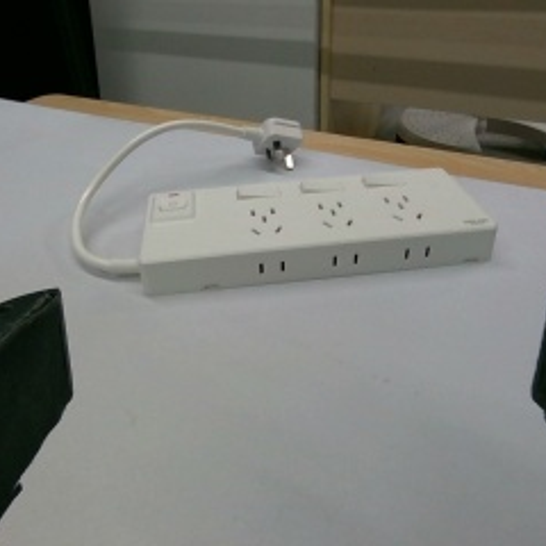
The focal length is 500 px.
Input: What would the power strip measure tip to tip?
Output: close to 208 mm
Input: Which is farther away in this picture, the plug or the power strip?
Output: Probably the plug.
